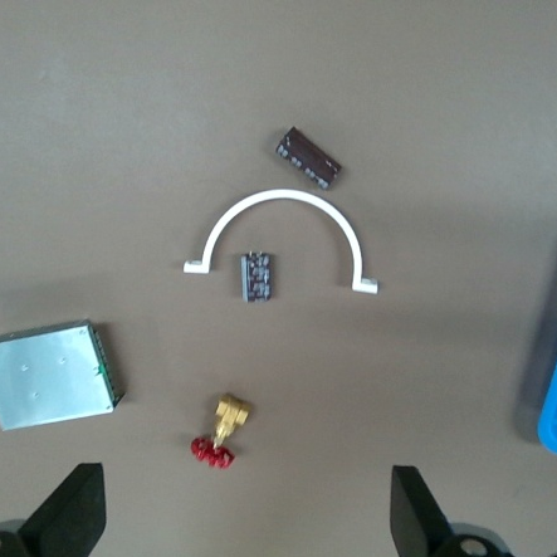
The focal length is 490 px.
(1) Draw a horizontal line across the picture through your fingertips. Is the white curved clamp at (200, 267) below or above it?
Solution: The white curved clamp at (200, 267) appears above the fingertips in the picture.
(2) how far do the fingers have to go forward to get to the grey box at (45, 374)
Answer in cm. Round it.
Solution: Looks like 35 cm.
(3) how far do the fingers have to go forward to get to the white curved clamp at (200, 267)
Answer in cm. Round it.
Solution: Estimated 34 cm.
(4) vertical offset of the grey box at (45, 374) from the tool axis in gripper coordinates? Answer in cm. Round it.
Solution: In the gripper frame, the vertical correction needed to align with the grey box at (45, 374) is 4 cm down.
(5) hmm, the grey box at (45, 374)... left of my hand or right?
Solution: Easy: left.
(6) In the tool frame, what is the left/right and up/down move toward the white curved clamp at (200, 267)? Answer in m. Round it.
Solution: It's 0.07 m to the left and 0.07 m up in the gripper's frame.
